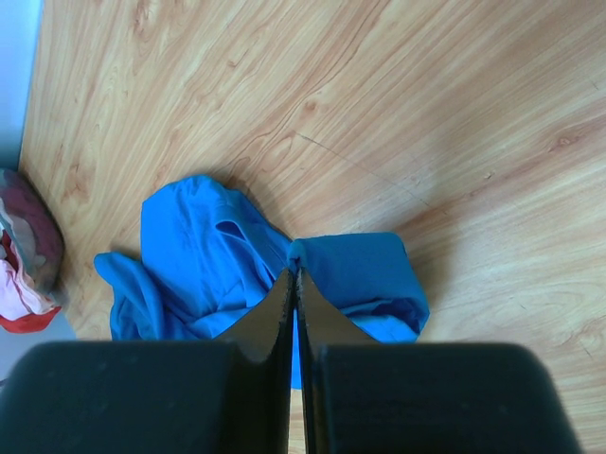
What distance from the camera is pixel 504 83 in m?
0.19

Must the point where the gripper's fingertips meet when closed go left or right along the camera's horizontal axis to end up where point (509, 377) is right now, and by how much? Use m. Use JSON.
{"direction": "right", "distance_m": 0.020}

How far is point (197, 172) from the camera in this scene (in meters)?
0.37

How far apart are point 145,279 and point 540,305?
423 millimetres

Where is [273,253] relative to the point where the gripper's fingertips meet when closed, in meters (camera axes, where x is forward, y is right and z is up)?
(0.175, -0.022, -0.005)

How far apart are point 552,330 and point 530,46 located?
0.533ft

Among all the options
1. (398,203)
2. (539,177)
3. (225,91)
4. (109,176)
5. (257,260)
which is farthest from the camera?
(109,176)

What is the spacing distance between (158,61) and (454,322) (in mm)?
346

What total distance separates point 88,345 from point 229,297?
1.179 feet

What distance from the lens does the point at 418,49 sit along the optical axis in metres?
0.21

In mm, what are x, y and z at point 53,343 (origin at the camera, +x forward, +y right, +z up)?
(35, -24, -11)

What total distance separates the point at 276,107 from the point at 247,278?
15.9 centimetres

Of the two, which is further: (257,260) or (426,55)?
(257,260)

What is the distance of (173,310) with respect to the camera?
0.46m

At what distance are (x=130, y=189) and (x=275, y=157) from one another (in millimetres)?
252

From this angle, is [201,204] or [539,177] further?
[201,204]

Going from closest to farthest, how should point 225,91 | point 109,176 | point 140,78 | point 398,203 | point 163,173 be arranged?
point 398,203 < point 225,91 < point 140,78 < point 163,173 < point 109,176

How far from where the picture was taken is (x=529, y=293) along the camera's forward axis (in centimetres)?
22.1

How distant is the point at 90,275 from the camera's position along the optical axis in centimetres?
64.9

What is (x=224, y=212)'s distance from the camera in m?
0.32

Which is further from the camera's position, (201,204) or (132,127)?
(132,127)

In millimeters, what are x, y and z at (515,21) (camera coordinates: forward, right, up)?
(181, 109, 102)

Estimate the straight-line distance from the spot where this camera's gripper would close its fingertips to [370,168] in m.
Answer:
0.13

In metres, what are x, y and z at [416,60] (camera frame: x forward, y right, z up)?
(0.215, 0.069, 0.098)

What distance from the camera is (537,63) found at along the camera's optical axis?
18.2 centimetres

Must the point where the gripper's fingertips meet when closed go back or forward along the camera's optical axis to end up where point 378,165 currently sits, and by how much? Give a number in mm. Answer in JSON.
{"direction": "forward", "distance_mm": 103}

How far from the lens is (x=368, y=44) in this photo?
228 mm
